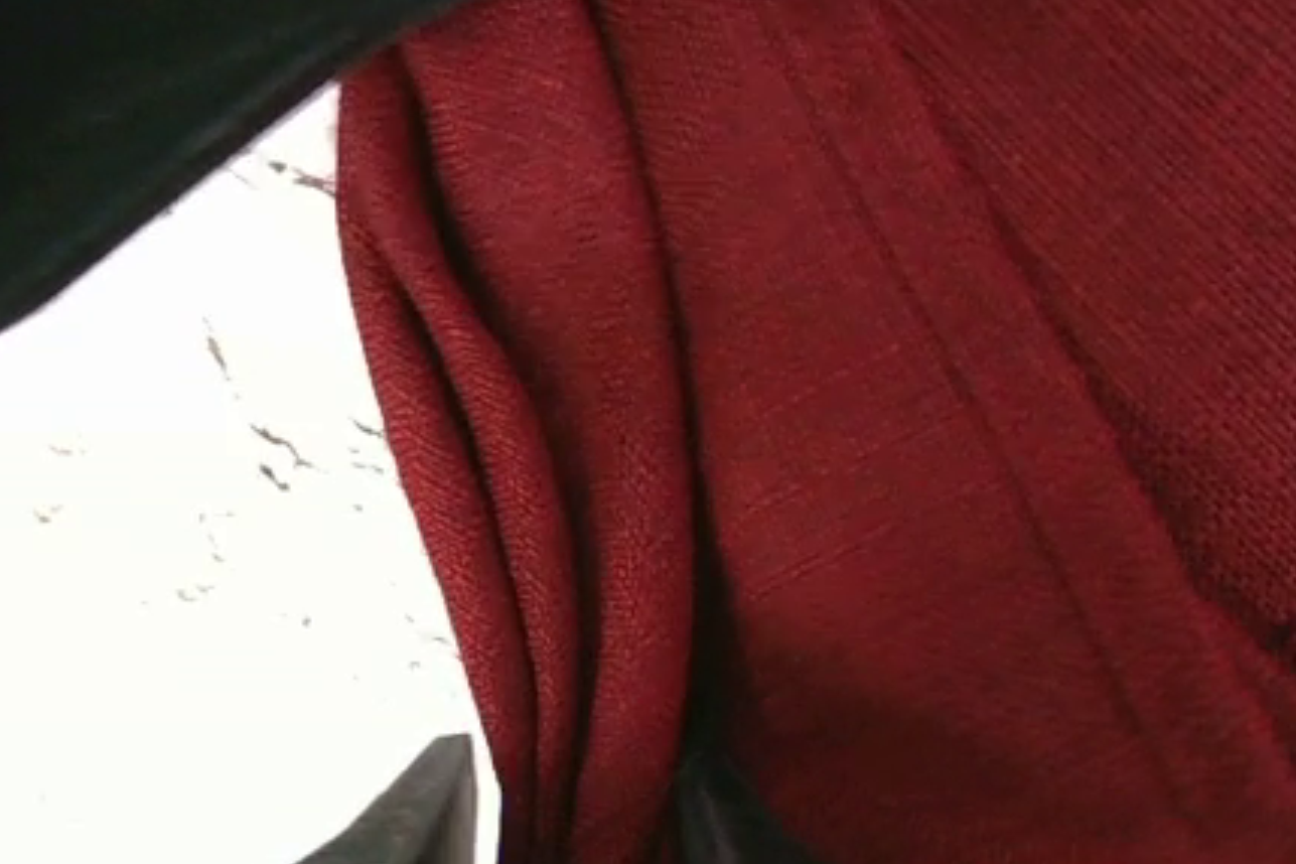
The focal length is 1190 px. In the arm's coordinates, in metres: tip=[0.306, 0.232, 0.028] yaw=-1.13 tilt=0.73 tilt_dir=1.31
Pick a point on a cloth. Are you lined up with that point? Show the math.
Cloth: pixel (980, 321)
Spot straight below the gripper: (573, 764)
Offset right in the image ≈ 0.043 m
Offset up in the image ≈ 0.057 m
Image right, in the arm's axes = (cos(yaw), sin(yaw)) = (cos(-1.13), sin(-1.13)) = (0.427, -0.904)
Image up, in the arm's axes = (-sin(yaw), cos(yaw)) = (0.904, 0.427)
Move = offset right * image right + offset up * image up = 0.043 * (0.427, -0.904) + 0.057 * (0.904, 0.427) = (0.070, -0.015) m
Target = tip + move = (0.306, 0.232) + (0.070, -0.015) = (0.376, 0.217) m
Distance to move = sqrt(0.070^2 + (-0.015)^2) = 0.072 m
Lined up (within 0.02 m)? 0.072 >= 0.02, so no
